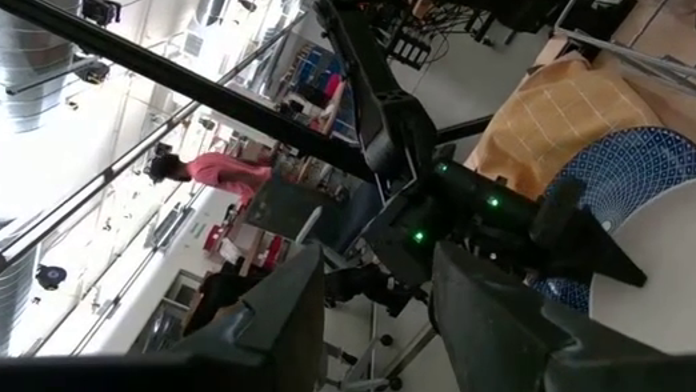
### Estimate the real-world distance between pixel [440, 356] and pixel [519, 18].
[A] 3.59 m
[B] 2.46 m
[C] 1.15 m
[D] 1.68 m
[D] 1.68 m

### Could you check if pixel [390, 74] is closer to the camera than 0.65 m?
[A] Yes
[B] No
[A] Yes

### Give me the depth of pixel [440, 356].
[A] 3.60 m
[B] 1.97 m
[B] 1.97 m

